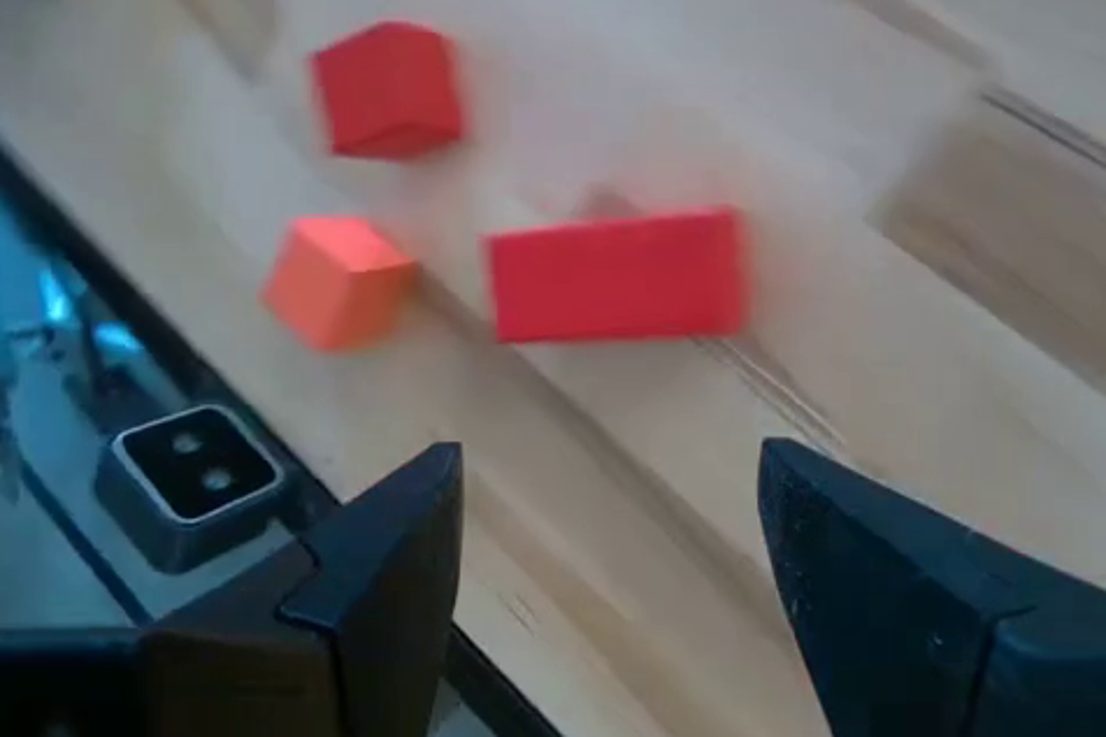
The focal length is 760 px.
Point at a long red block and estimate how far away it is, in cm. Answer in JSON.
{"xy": [616, 275], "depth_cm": 18.2}
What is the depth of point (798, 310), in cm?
19.1
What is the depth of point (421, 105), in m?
0.205
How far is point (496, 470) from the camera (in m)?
0.240
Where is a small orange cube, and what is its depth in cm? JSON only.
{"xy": [340, 282], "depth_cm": 22.0}
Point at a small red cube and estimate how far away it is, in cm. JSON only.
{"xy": [386, 89], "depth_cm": 19.9}
